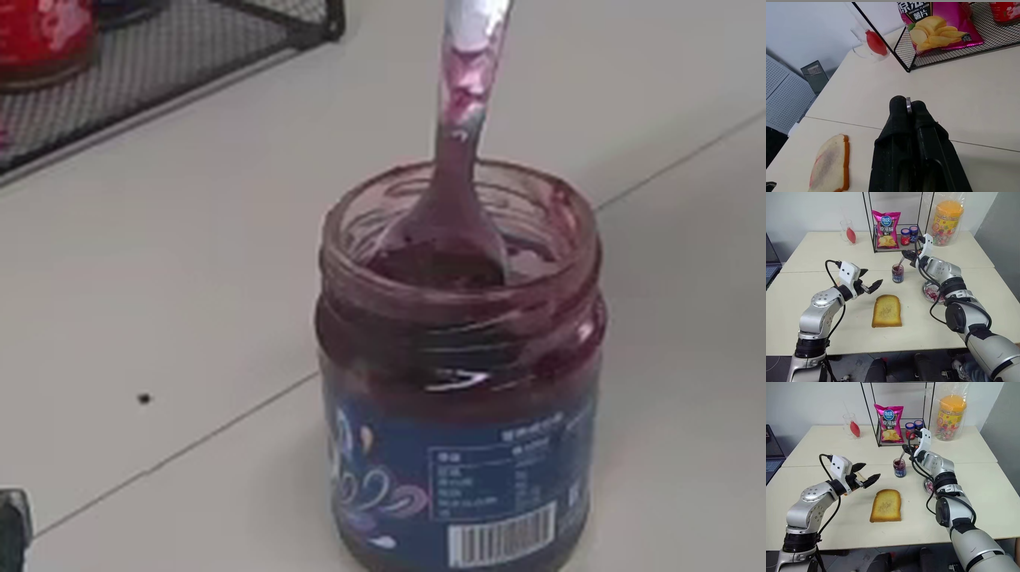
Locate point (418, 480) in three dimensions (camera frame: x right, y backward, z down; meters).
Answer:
(0.007, -0.236, 0.039)

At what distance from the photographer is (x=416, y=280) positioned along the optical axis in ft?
0.740

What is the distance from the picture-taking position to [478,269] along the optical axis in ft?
0.740

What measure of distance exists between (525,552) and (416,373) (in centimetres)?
5.4

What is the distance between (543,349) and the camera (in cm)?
22.8

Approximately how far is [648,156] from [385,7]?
0.556 feet

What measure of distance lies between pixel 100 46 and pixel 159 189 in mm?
119

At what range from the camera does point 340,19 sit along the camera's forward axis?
506 millimetres

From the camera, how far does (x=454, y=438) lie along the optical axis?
229 mm

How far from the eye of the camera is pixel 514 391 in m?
0.227

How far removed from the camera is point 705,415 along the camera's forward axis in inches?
11.93

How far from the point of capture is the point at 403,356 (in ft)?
0.728

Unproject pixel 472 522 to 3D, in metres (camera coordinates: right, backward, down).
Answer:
(0.018, -0.241, 0.049)

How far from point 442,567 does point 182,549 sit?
6.4 cm

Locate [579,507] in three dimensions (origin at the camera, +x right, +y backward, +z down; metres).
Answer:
(0.043, -0.258, 0.049)

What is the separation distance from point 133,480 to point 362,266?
10.7 centimetres

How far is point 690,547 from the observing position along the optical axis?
267mm
